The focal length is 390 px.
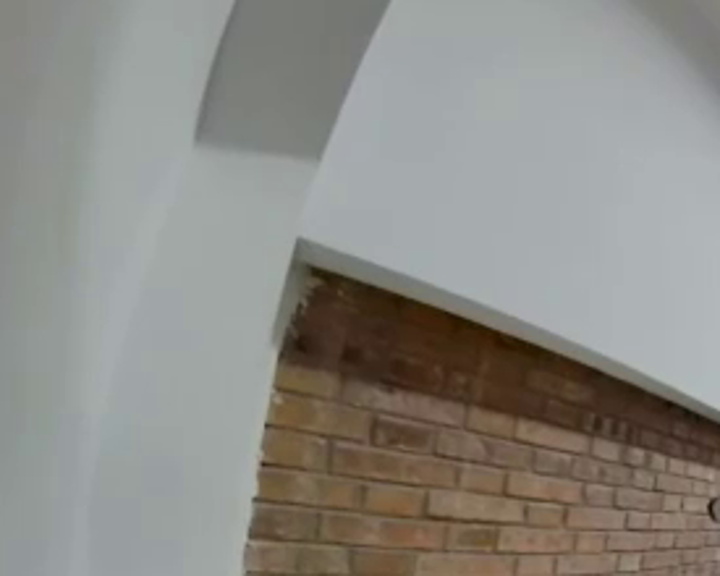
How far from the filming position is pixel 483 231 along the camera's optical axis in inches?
24.37

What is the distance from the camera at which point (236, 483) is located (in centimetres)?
37.8

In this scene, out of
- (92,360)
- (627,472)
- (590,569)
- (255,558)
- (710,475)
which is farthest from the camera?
(710,475)

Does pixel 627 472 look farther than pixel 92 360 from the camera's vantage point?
Yes

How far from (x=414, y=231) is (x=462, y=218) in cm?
8.8

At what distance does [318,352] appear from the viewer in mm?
645

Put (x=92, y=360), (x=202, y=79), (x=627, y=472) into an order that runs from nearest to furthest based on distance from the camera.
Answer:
(x=92, y=360) < (x=202, y=79) < (x=627, y=472)

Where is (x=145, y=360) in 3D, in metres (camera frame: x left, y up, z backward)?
(0.222, -0.063, -0.390)

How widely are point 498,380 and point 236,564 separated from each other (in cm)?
57.9

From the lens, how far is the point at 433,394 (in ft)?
2.228

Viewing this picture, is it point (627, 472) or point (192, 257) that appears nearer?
point (192, 257)

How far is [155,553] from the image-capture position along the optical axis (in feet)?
1.085

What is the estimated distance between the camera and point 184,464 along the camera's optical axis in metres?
0.370

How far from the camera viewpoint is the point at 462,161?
25.35 inches

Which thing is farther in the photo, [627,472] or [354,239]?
[627,472]

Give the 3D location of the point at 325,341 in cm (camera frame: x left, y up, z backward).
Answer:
(5.7, -8.7, -65.4)

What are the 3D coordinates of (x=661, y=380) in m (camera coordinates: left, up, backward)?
(-0.646, -0.168, -0.674)

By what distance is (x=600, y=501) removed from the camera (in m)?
0.717

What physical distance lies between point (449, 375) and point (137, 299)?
515mm

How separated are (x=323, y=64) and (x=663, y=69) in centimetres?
125.3

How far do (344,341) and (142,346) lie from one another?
1.103 ft

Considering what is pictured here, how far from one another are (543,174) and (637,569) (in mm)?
1036

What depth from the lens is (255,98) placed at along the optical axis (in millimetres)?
459
